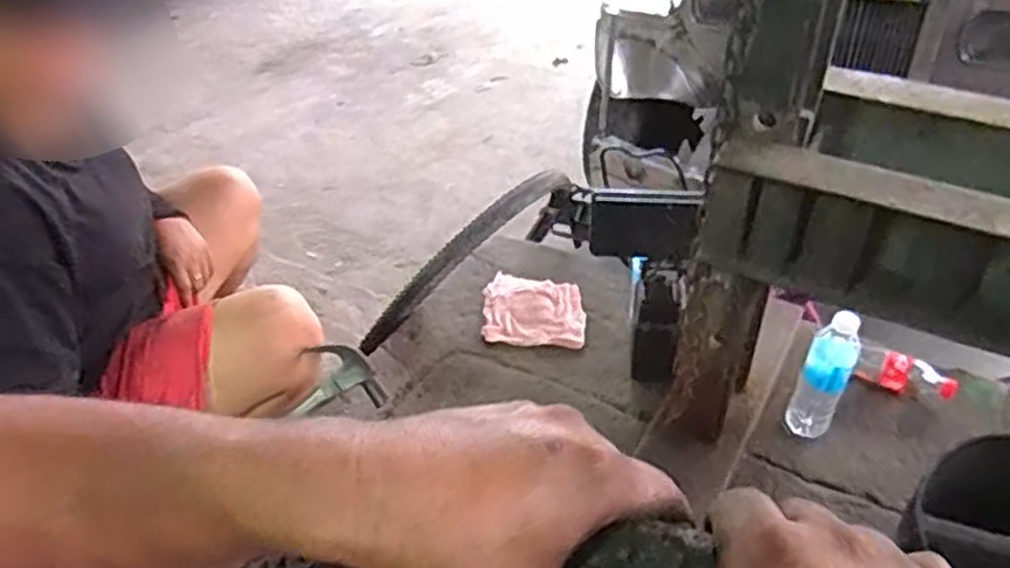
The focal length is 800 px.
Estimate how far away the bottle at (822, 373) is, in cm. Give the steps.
Opposite edges: (852, 311), (799, 437)
Physical size ≈ 19.4 cm
Apparent size = √((852 − 799)² + (437 − 311)²) = 137 px
Depth = focal length × physical size ÷ apparent size = 800 × 19.4 ÷ 137 = 113.3 cm
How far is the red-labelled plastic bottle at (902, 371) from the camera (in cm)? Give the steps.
Opposite edges: (860, 360), (956, 394)
Physical size ≈ 15.9 cm
Apparent size = √((956 − 860)² + (394 − 360)²) = 102 px
Depth = focal length × physical size ÷ apparent size = 800 × 15.9 ÷ 102 = 124.7 cm
